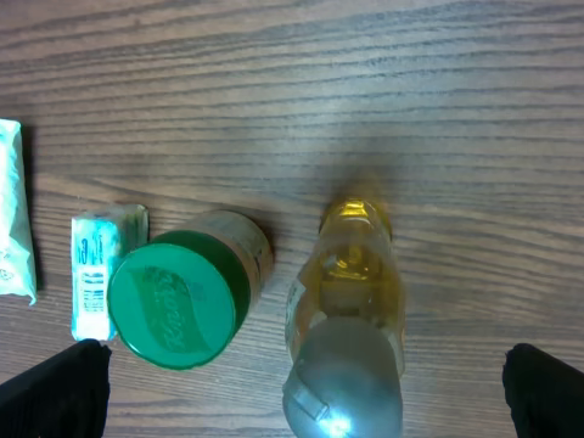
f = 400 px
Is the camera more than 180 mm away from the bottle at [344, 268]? No
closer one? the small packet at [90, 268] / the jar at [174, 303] The jar
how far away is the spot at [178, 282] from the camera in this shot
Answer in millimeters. 189 mm
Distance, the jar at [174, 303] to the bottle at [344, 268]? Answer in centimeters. 9.7 cm
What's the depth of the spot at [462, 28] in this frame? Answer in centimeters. 21.7 cm
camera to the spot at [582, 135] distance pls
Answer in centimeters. 21.7 cm
